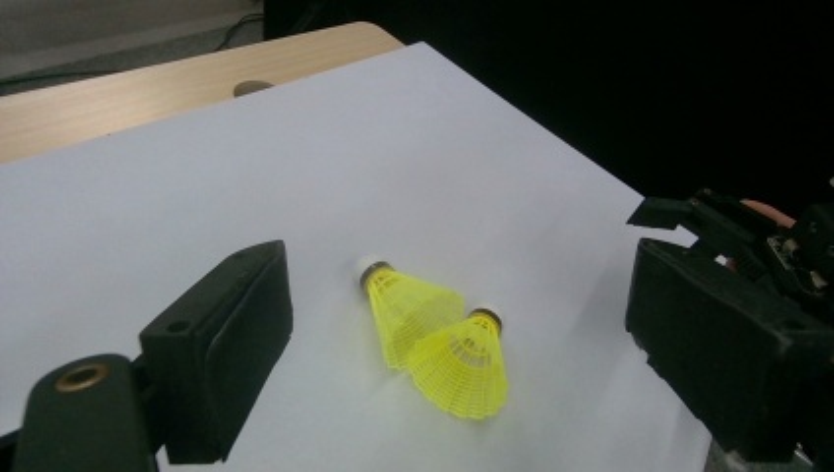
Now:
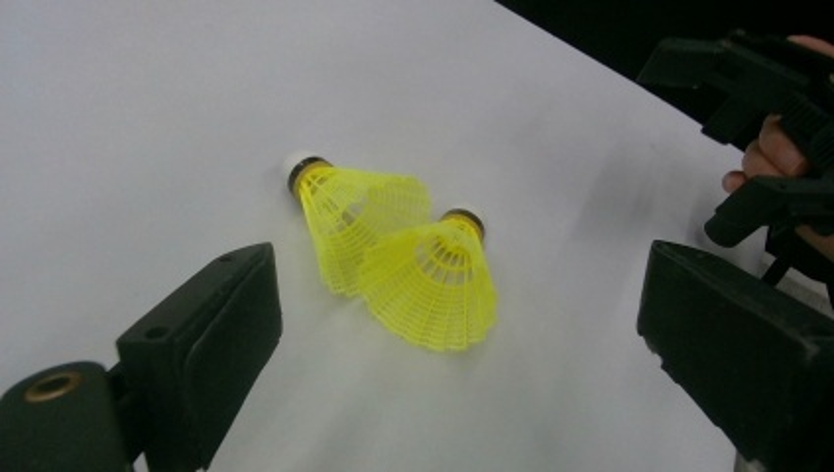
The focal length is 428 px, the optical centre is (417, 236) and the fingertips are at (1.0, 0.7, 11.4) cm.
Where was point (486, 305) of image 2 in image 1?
[500, 386]
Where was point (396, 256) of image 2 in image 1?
[435, 343]
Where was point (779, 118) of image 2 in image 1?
[733, 259]
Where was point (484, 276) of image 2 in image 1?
[499, 362]
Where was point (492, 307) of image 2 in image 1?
[504, 389]
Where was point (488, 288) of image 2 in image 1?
[502, 372]
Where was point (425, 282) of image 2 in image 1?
[455, 362]
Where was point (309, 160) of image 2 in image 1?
[378, 264]
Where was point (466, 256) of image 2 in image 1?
[486, 344]
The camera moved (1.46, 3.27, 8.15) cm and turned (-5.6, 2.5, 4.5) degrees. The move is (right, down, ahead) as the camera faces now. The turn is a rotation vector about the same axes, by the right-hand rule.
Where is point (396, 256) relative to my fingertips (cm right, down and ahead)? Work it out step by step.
Match in image 1: (435, 343)
Lens distortion: small
With the camera's turn undone = (435, 343) rotated by (5.6, -2.5, -4.5) degrees = (423, 298)
Parallax in y = 298 - 256 = 42 px
Pixels from centre = 298 - 236 = 62 px
Depth = (focal length · move down - pixels from centre · move ahead) / parallax = (428 · 3.27 - 62 · 8.15) / 42 = (1399.56 - 505.3) / 42 = 894.26 / 42 = 21.3 cm
Right of the camera = (x - centre x) · depth / focal length = (396 - 417) · 21.3 / 428 = -1.0 cm
Down from the camera = (y - centre y) · depth / focal length = (256 - 236) · 21.3 / 428 = 1.0 cm
Offset = (right, down, depth) - fingertips = (-1.0, 1.0, 21.3) - (1.0, 0.7, 11.4) = (-2.0, 0.3, 9.9) cm
Is that point where the fingertips would close? no
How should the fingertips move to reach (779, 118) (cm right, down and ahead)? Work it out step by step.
Match in image 1: (733, 259)
Lens distortion: small
With the camera's turn undone = (733, 259) rotated by (5.6, -2.5, -4.5) degrees = (705, 194)
Parallax in y = 194 - 118 = 76 px
Pixels from centre = 194 - 236 = -42 px
Depth = (focal length · move down - pixels from centre · move ahead) / parallax = (428 · 3.27 - (-42) · 8.15) / 76 = (1399.56 - (-342.3)) / 76 = 1741.86 / 76 = 22.9 cm
Right of the camera ≈ 19.6 cm
Down from the camera ≈ -6.4 cm
Offset = (right, down, depth) - fingertips = (19.6, -6.4, 22.9) - (1.0, 0.7, 11.4) = (18.6, -7.1, 11.5) cm
Is that point where the fingertips would close? no
